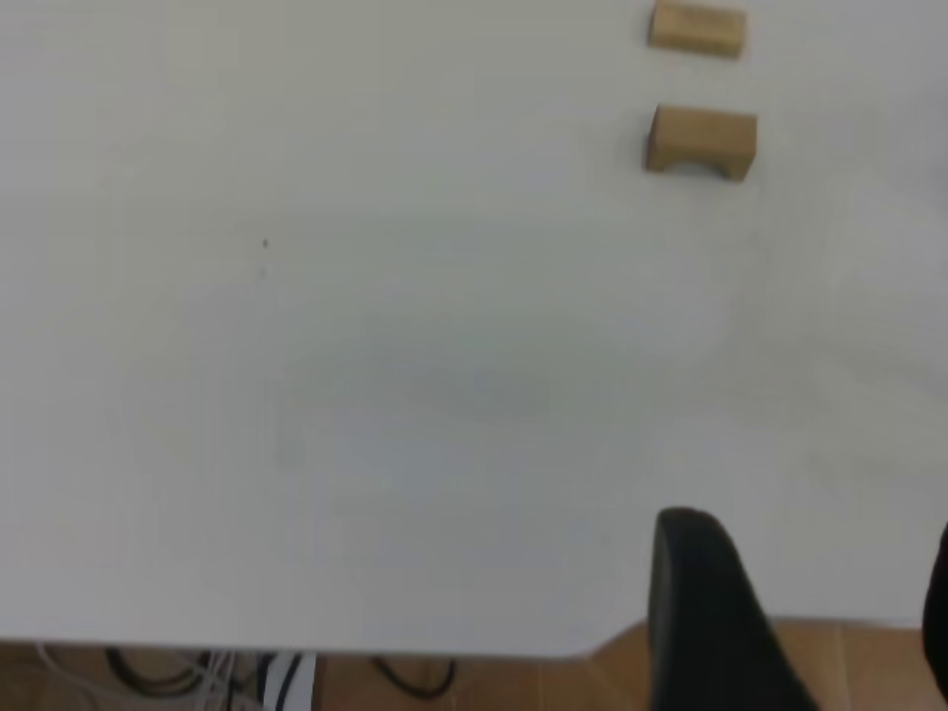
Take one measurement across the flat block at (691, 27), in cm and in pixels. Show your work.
Real size ≈ 6.3 cm
Edge pixels: (650, 21), (745, 36)
Size in the image = √((745 − 650)² + (36 − 21)²) = 96 px
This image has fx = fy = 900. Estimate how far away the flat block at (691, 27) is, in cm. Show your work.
Depth = focal length × real size / size in the image = 900 × 6.3 / 96 = 59.1 cm
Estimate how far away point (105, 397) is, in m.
0.514
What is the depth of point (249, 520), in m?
0.485
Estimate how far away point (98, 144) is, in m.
0.586
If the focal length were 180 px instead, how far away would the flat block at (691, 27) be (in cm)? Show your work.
Depth = focal length × real size / size in the image = 180 × 6.3 / 96 = 11.8 cm
